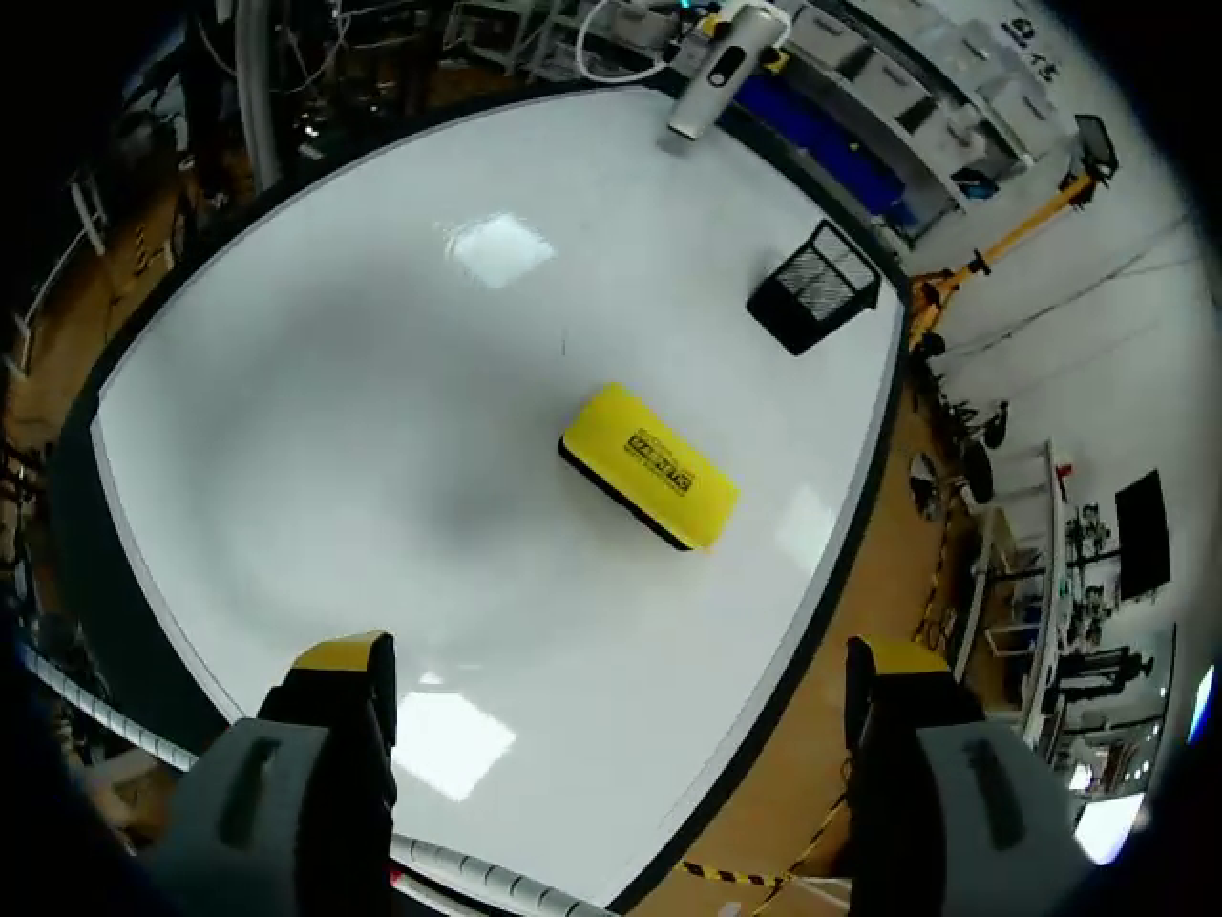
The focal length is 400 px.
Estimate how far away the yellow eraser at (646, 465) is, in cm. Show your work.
Physical size: about 10.9 cm
Edge pixels: (580, 410), (721, 528)
Apparent size = sqrt((721 - 580)^2 + (528 - 410)^2) = 184 px
Depth = focal length * physical size / apparent size = 400 * 10.9 / 184 = 23.7 cm
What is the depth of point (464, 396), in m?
0.231
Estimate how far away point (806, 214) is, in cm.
46.3
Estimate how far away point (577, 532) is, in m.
0.233
